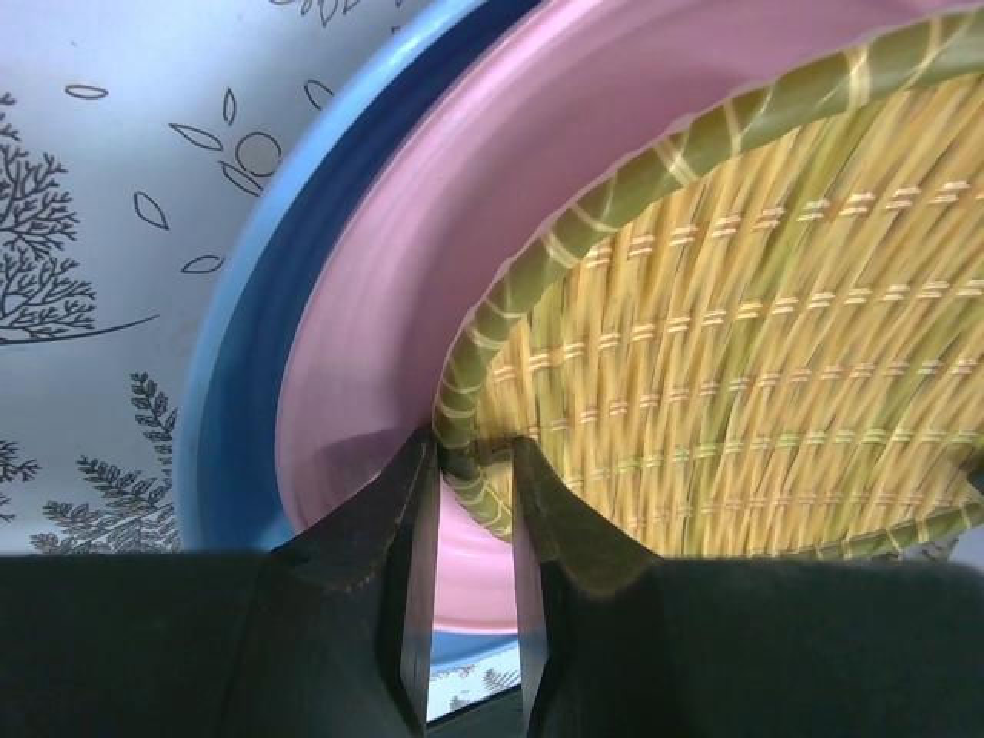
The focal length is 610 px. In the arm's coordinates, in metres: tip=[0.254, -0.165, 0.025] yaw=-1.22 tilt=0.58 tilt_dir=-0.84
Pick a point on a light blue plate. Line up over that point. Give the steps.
Light blue plate: at (226, 492)
Where the gripper would land: (474, 447)
Gap right in the image ≈ -0.056 m
Gap up in the image ≈ 0.007 m, after correcting for the viewing angle (in raw pixels, the point is below the landing spot)
Image right, in the arm's axes = (cos(yaw), sin(yaw)) = (cos(-1.22), sin(-1.22)) = (0.344, -0.939)
Image up, in the arm's axes = (-sin(yaw), cos(yaw)) = (0.939, 0.344)
Move = gap right × image right + gap up × image up = -0.056 × (0.344, -0.939) + 0.007 × (0.939, 0.344) = (-0.013, 0.055) m
Target = tip + move = (0.254, -0.165) + (-0.013, 0.055) = (0.241, -0.110) m
Distance to move = √((-0.013)² + 0.055²) = 0.057 m
Lined up to begin with (within 0.02 m)? 0.057 ≥ 0.02, so no
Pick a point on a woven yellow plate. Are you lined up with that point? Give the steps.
Woven yellow plate: at (735, 345)
Where the gripper would land: (474, 447)
Gap right in the image ≈ 0.065 m
Gap up in the image ≈ 0.020 m
Image right, in the arm's axes = (cos(yaw), sin(yaw)) = (cos(-1.22), sin(-1.22)) = (0.344, -0.939)
Image up, in the arm's axes = (-sin(yaw), cos(yaw)) = (0.939, 0.344)
Move = gap right × image right + gap up × image up = 0.065 × (0.344, -0.939) + 0.020 × (0.939, 0.344) = (0.041, -0.054) m
Target = tip + move = (0.254, -0.165) + (0.041, -0.054) = (0.295, -0.219) m
Distance to move = √(0.041² + (-0.054)²) = 0.068 m
Lined up (within 0.02 m)? 0.068 ≥ 0.02, so no
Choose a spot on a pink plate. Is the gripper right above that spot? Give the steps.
Pink plate: at (592, 77)
Where the gripper would land: (474, 447)
Gap right in the image ≈ 0.021 m
Gap up in the image ≈ 0.083 m
Image right, in the arm's axes = (cos(yaw), sin(yaw)) = (cos(-1.22), sin(-1.22)) = (0.344, -0.939)
Image up, in the arm's axes = (-sin(yaw), cos(yaw)) = (0.939, 0.344)
Move = gap right × image right + gap up × image up = 0.021 × (0.344, -0.939) + 0.083 × (0.939, 0.344) = (0.085, 0.009) m
Target = tip + move = (0.254, -0.165) + (0.085, 0.009) = (0.339, -0.156) m
Distance to move = √(0.085² + 0.009²) = 0.085 m
Lined up (within 0.02 m)? 0.085 ≥ 0.02, so no
